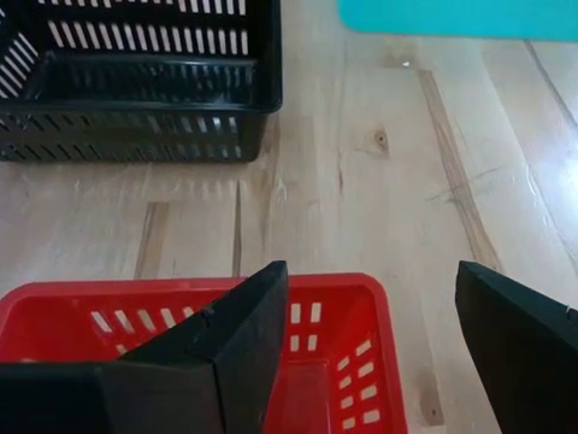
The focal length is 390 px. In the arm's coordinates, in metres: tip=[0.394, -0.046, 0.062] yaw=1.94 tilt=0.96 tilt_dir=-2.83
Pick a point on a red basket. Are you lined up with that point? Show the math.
Red basket: at (62, 321)
Where the gripper would land if it went straight down: (369, 307)
Offset right in the picture ~ -0.097 m
Offset up in the picture ~ -0.006 m
Picture right, in the arm's axes = (cos(yaw), sin(yaw)) = (cos(1.94), sin(1.94)) = (-0.361, 0.933)
Picture up, in the arm's axes = (-sin(yaw), cos(yaw)) = (-0.933, -0.361)
Move = offset right * picture right + offset up * picture up = -0.097 * (-0.361, 0.933) + (-0.006) * (-0.933, -0.361) = (0.041, -0.088) m
New position = tip + move = (0.394, -0.046) + (0.041, -0.088) = (0.435, -0.134) m
Length of the move = sqrt(0.041**2 + (-0.088)**2) = 0.097 m
Lined up (within 0.02 m)? 0.097 >= 0.02, so no
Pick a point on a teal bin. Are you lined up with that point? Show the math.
Teal bin: at (565, 19)
Where the gripper would land if it went straight down: (369, 307)
Offset right in the picture ~ 0.171 m
Offset up in the picture ~ 0.253 m
Picture right, in the arm's axes = (cos(yaw), sin(yaw)) = (cos(1.94), sin(1.94)) = (-0.361, 0.933)
Picture up, in the arm's axes = (-sin(yaw), cos(yaw)) = (-0.933, -0.361)
Move = offset right * picture right + offset up * picture up = 0.171 * (-0.361, 0.933) + 0.253 * (-0.933, -0.361) = (-0.298, 0.068) m
New position = tip + move = (0.394, -0.046) + (-0.298, 0.068) = (0.096, 0.022) m
Length of the move = sqrt((-0.298)**2 + 0.068**2) = 0.306 m
Lined up (within 0.02 m)? 0.306 >= 0.02, so no
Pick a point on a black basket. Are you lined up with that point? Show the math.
Black basket: at (105, 80)
Where the gripper would land if it went straight down: (369, 307)
Offset right in the picture ~ -0.149 m
Offset up in the picture ~ 0.154 m
Picture right, in the arm's axes = (cos(yaw), sin(yaw)) = (cos(1.94), sin(1.94)) = (-0.361, 0.933)
Picture up, in the arm's axes = (-sin(yaw), cos(yaw)) = (-0.933, -0.361)
Move = offset right * picture right + offset up * picture up = -0.149 * (-0.361, 0.933) + 0.154 * (-0.933, -0.361) = (-0.090, -0.195) m
New position = tip + move = (0.394, -0.046) + (-0.090, -0.195) = (0.304, -0.241) m
Length of the move = sqrt((-0.090)**2 + (-0.195)**2) = 0.215 m
Lined up (within 0.02 m)? 0.215 >= 0.02, so no
